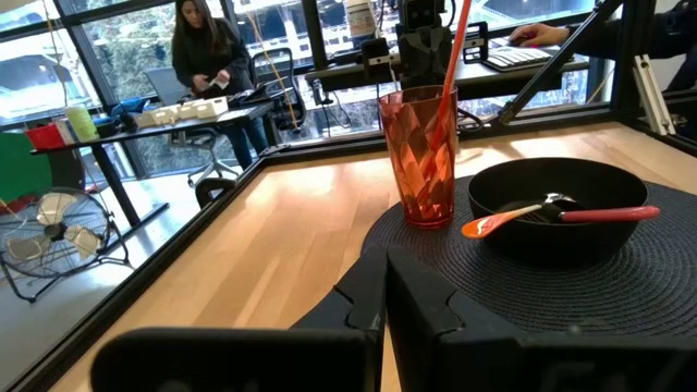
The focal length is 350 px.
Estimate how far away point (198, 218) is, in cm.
58.5
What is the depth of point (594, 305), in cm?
29.2
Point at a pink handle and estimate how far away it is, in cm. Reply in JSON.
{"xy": [633, 213], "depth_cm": 26.3}
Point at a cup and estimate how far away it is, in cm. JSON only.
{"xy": [422, 145], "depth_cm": 40.5}
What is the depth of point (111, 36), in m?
3.41
